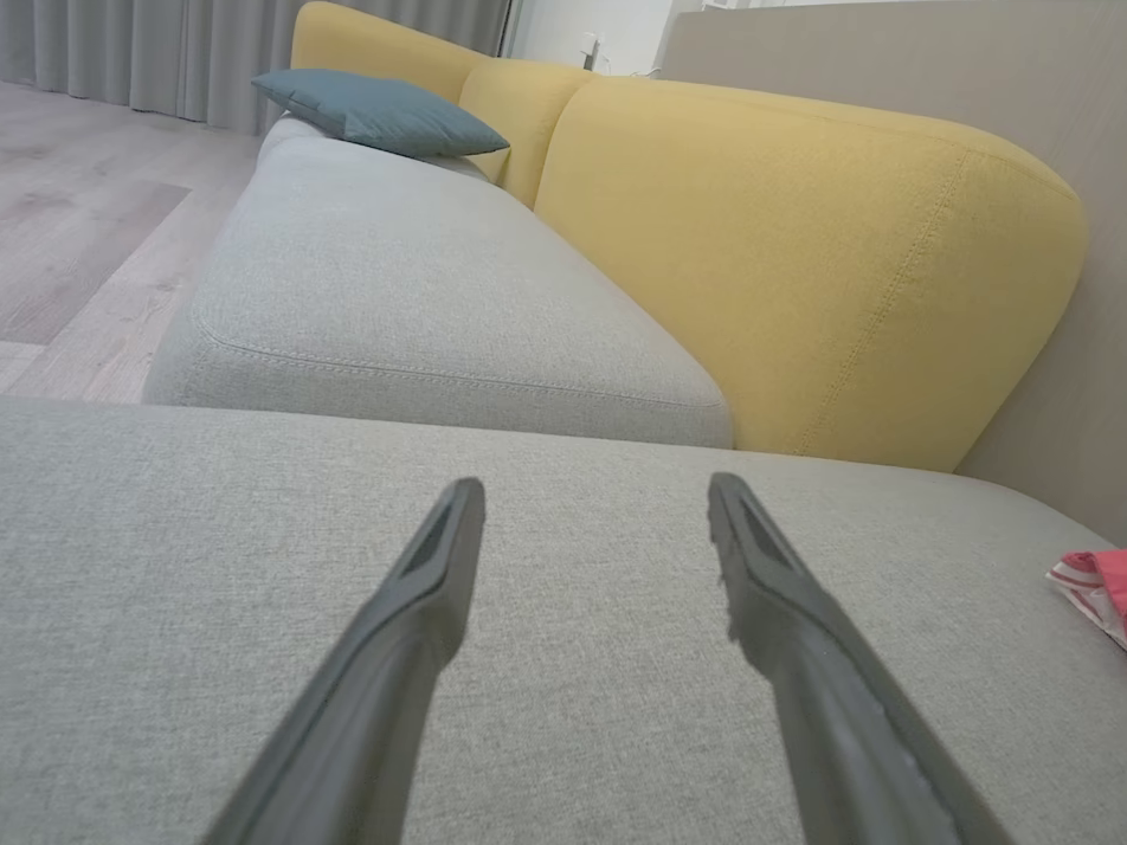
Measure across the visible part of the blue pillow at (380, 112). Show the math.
Physical span ≈ 66.8 cm
Opposite edges: (252, 80), (508, 144)
Span in pixels = √((508 - 252)² + (144 - 80)²) = 264 px
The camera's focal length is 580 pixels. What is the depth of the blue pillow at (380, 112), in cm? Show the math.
Depth = focal length × physical span / span in pixels = 580 × 66.8 / 264 = 146.8 cm
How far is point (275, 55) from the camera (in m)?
2.79
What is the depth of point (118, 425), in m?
0.27
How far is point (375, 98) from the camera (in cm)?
140.6
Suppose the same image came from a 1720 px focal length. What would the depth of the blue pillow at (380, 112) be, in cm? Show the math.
Depth = focal length × physical span / span in pixels = 1720 × 66.8 / 264 = 435.2 cm
